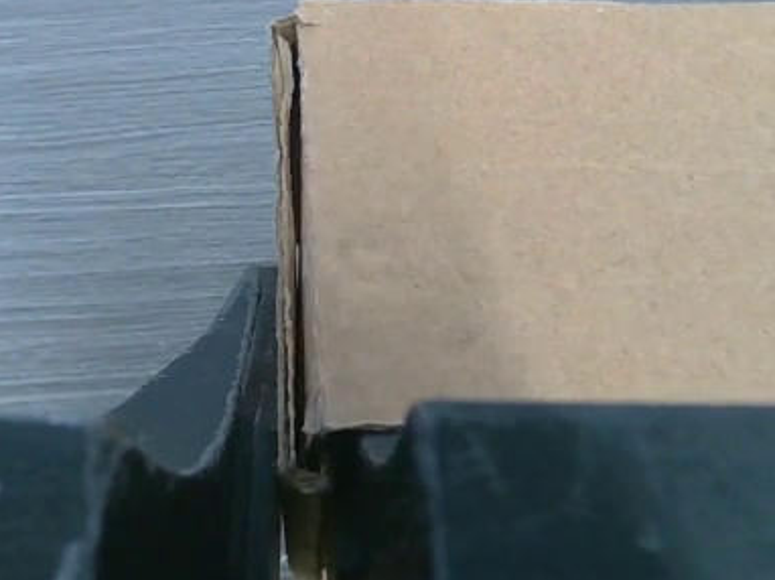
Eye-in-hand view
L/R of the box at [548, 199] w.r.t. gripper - Right
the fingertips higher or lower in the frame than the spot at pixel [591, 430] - Higher
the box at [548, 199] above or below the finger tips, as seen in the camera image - Above
